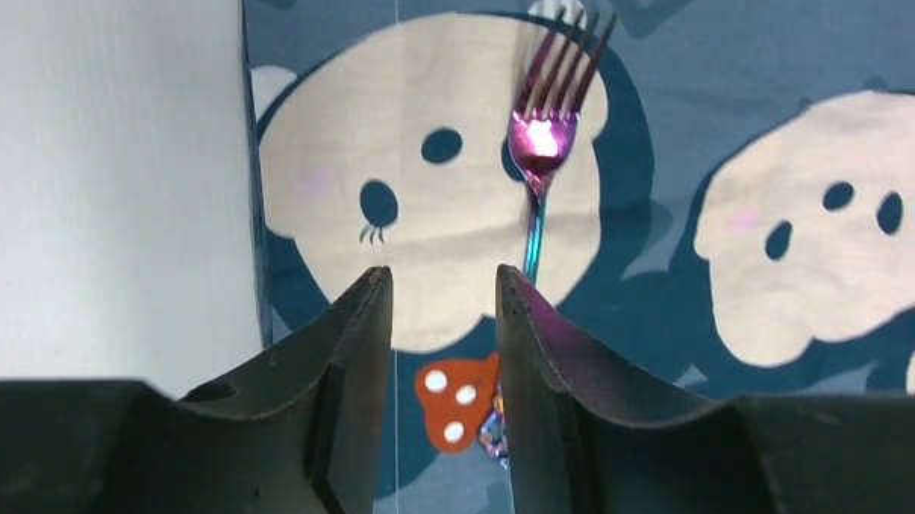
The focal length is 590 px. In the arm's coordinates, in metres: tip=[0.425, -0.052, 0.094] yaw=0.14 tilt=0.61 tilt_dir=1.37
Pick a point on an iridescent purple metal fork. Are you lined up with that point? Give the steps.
Iridescent purple metal fork: pixel (543, 122)
Spot straight below the gripper: (398, 200)
Offset right in the picture: about 0.054 m
Offset up in the picture: about 0.027 m
Picture right, in the arm's axes = (cos(yaw), sin(yaw)) = (cos(0.14), sin(0.14)) = (0.990, 0.140)
Picture up, in the arm's axes = (-sin(yaw), cos(yaw)) = (-0.140, 0.990)
Move = offset right * picture right + offset up * picture up = 0.054 * (0.990, 0.140) + 0.027 * (-0.140, 0.990) = (0.050, 0.034) m
New position = tip + move = (0.425, -0.052) + (0.050, 0.034) = (0.475, -0.018) m
Distance to move = sqrt(0.050^2 + 0.034^2) = 0.060 m
Lined up (within 0.02 m)? 0.060 >= 0.02, so no
